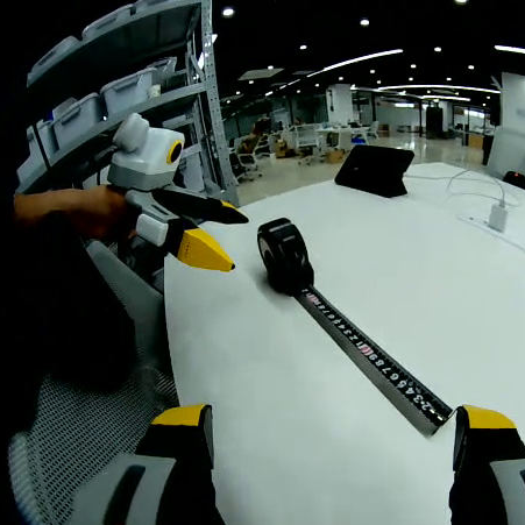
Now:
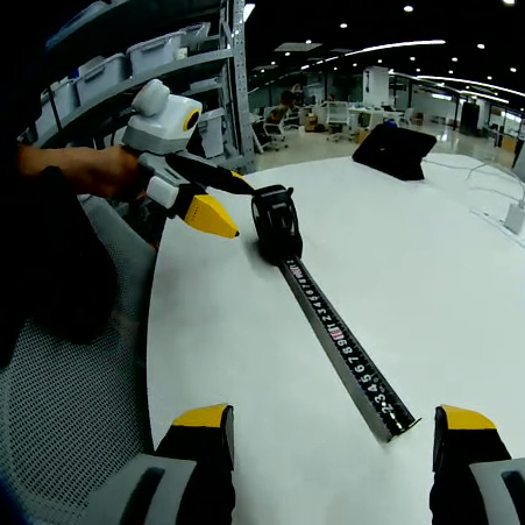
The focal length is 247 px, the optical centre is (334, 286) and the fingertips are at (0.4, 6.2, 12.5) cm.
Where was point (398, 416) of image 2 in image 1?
[438, 410]
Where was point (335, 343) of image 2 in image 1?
[368, 359]
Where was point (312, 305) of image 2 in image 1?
[337, 328]
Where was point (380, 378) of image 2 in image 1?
[414, 381]
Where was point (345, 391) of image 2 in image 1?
[383, 400]
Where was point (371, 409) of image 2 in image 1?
[412, 407]
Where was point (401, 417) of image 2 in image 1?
[441, 411]
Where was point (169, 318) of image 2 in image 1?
[191, 359]
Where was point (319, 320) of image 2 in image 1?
[348, 341]
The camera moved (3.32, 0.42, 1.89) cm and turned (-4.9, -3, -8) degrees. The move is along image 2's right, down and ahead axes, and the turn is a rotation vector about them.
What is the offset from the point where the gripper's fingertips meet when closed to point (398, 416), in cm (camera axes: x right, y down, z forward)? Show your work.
In image 1: (438, 410)
Lens distortion: too large to triangulate
Estimated depth ~ 15.6 cm
Right of the camera ~ 4.6 cm
Down from the camera ~ 9.4 cm
Offset = (right, down, depth) - fingertips = (4.6, 9.4, 15.6) - (0.4, 6.2, 12.5) = (4.2, 3.2, 3.1) cm
Between the fingers? no
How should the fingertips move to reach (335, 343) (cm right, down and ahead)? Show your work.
In image 1: (368, 359)
Lens distortion: small
With the camera's turn undone = (368, 359) rotated by (4.9, 3, 8) degrees = (371, 342)
Shift in x = 371 - 335 = 36 px
Pixels from centre = 371 - 334 = 37 px
Depth = (focal length * move right - pixels from centre * move ahead) / shift = (247 * 3.32 - 37 * 1.89) / 36 = (820.04 - 69.93) / 36 = 750.11 / 36 = 20.8 cm
Right of the camera = (x - centre x) * depth / focal length = (335 - 334) * 20.8 / 247 = 0.1 cm
Down from the camera = (y - centre y) * depth / focal length = (343 - 286) * 20.8 / 247 = 4.8 cm
Offset = (right, down, depth) - fingertips = (0.1, 4.8, 20.8) - (0.4, 6.2, 12.5) = (-0.3, -1.4, 8.3) cm
Between the fingers? no
